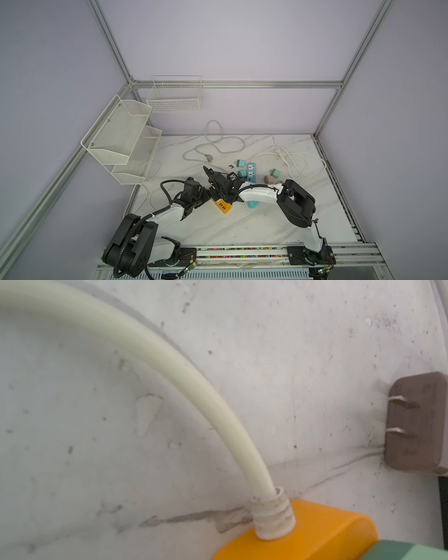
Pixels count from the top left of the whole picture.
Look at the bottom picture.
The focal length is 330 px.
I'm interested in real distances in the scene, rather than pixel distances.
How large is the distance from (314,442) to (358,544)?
0.045 meters

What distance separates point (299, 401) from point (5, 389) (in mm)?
86

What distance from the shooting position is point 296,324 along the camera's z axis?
12.6cm

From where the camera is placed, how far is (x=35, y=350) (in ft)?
0.288

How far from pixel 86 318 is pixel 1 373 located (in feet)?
0.071

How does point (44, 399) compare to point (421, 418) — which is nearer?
point (44, 399)

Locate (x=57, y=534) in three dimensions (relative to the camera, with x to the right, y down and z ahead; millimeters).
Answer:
(-40, 27, 86)

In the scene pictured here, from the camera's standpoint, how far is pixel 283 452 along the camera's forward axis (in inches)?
4.73

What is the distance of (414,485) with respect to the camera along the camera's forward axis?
0.161 m

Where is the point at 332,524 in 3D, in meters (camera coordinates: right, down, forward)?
(0.033, 0.029, 0.093)

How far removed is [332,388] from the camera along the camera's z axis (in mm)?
134

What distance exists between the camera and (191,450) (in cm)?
10.4

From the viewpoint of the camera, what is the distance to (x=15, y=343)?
0.086 m

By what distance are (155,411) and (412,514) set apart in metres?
0.141

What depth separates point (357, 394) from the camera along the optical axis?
5.57 inches

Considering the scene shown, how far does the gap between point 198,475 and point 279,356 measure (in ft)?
0.163

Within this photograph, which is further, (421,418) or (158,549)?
(421,418)

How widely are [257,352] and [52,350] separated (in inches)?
2.31

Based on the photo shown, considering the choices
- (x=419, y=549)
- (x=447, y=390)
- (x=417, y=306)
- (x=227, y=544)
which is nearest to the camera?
(x=419, y=549)

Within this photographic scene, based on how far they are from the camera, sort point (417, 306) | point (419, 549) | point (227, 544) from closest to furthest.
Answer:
point (419, 549) < point (227, 544) < point (417, 306)

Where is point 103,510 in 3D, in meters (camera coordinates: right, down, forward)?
(-0.031, 0.023, 0.092)

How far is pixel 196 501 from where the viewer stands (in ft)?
0.339

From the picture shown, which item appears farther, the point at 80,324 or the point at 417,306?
the point at 417,306
